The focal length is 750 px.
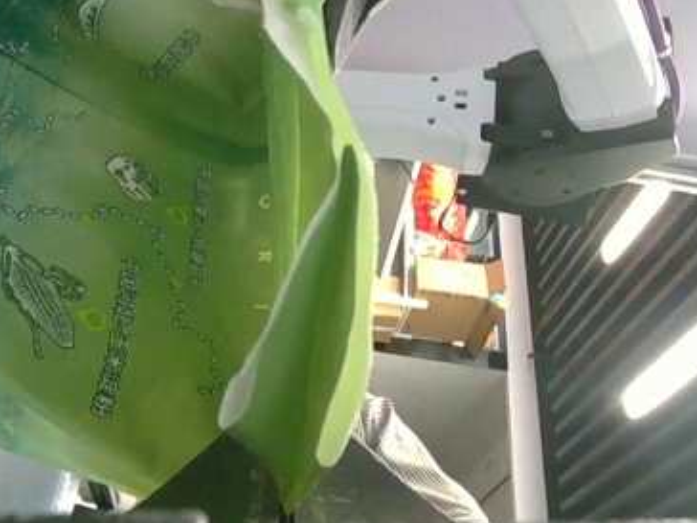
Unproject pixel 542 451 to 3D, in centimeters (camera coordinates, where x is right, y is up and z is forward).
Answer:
(96.9, -95.3, 380.7)

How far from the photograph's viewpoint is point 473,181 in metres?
0.563

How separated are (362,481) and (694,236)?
10.190ft

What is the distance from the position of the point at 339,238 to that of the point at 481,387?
12.974 ft

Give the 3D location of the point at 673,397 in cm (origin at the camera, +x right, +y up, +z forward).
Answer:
(125.7, -53.0, 298.1)

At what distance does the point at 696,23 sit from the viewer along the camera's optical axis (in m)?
0.806

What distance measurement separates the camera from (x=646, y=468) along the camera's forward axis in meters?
3.123

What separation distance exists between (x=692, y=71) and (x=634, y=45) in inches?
19.51

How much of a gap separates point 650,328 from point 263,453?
325.1cm

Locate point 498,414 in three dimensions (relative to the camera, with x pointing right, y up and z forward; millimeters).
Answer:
(780, -804, 3966)

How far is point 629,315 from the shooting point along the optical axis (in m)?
3.266

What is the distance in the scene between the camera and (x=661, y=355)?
300.3 centimetres

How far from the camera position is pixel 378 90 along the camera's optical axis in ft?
1.755

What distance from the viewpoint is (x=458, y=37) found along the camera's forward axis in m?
0.827

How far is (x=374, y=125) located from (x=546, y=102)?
4.61 inches

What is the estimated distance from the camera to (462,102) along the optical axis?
52.8 centimetres

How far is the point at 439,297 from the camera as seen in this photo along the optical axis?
3.746 metres
